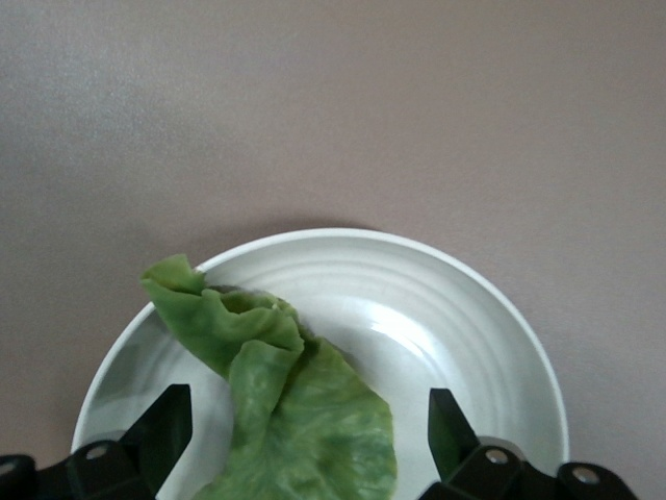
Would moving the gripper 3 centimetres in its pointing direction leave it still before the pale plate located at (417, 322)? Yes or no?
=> no
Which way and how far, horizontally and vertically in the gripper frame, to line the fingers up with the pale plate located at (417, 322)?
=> Move 0.046 metres right and 0.032 metres up.
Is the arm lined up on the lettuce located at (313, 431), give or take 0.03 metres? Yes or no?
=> yes
